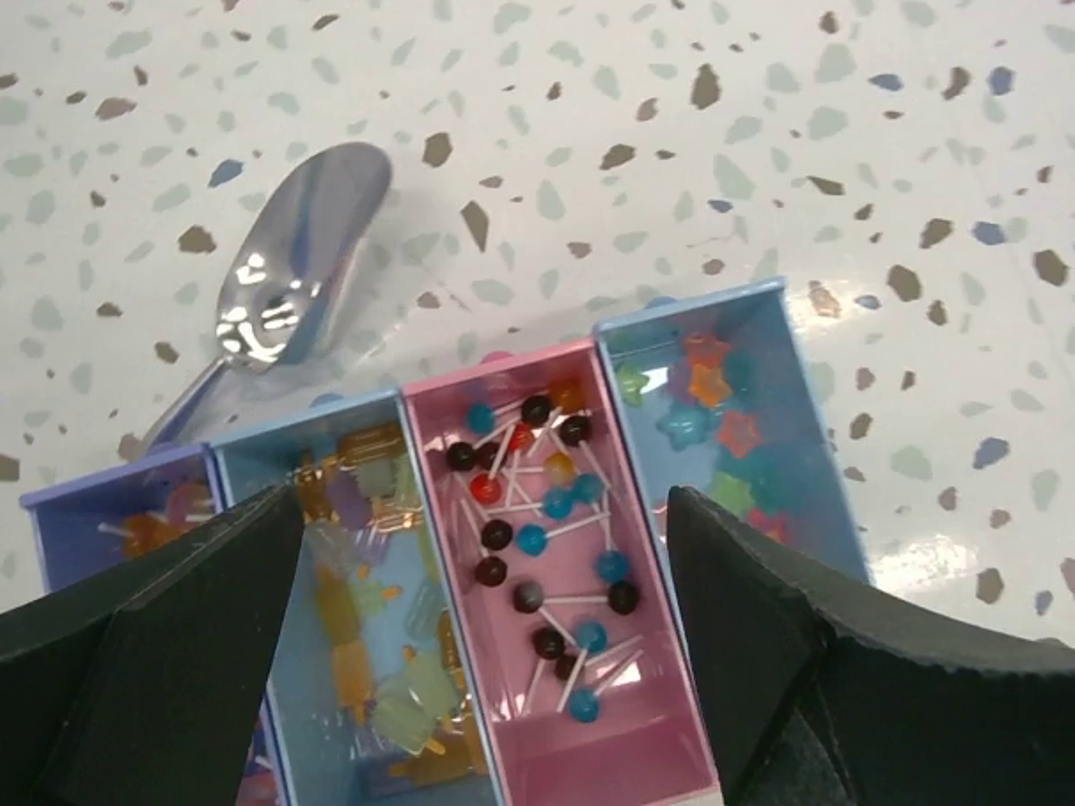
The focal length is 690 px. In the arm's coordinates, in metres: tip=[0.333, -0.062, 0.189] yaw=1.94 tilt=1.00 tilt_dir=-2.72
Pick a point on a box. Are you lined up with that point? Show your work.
Box: pixel (643, 753)
Going straight down, the gripper lands at: (525, 497)
Gap right in the picture ≈ 0.050 m
Gap up in the picture ≈ -0.105 m
Picture right, in the arm's axes = (cos(yaw), sin(yaw)) = (cos(1.94), sin(1.94)) = (-0.361, 0.933)
Picture up, in the arm's axes = (-sin(yaw), cos(yaw)) = (-0.933, -0.361)
Move = gap right · picture right + gap up · picture up = 0.050 · (-0.361, 0.933) + (-0.105) · (-0.933, -0.361) = (0.080, 0.085) m
Goal = tip + move = (0.333, -0.062) + (0.080, 0.085) = (0.413, 0.023) m
Length of the move = √(0.080² + 0.085²) = 0.117 m
Lined up (within 0.02 m)? 0.117 ≥ 0.02, so no
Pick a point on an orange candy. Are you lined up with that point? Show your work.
Orange candy: pixel (710, 389)
Going straight down, the gripper lands at: (525, 497)
Gap right in the picture ≈ 0.086 m
Gap up in the picture ≈ 0.049 m
Picture right, in the arm's axes = (cos(yaw), sin(yaw)) = (cos(1.94), sin(1.94)) = (-0.361, 0.933)
Picture up, in the arm's axes = (-sin(yaw), cos(yaw)) = (-0.933, -0.361)
Move = gap right · picture right + gap up · picture up = 0.086 · (-0.361, 0.933) + 0.049 · (-0.933, -0.361) = (-0.077, 0.063) m
Goal = tip + move = (0.333, -0.062) + (-0.077, 0.063) = (0.256, 0.001) m
Length of the move = √((-0.077)² + 0.063²) = 0.099 m
Lined up (within 0.02 m)? 0.099 ≥ 0.02, so no
